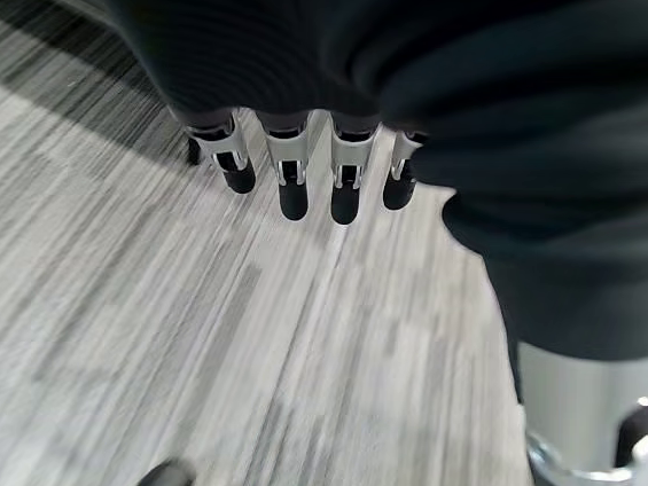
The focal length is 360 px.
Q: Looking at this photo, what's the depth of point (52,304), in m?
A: Approximately 0.529 m
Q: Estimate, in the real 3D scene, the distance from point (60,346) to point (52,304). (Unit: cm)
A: Approximately 6.5 cm
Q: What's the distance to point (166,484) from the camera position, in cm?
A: Approximately 48.7 cm
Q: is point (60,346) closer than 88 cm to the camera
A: Yes
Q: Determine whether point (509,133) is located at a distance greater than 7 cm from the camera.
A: No
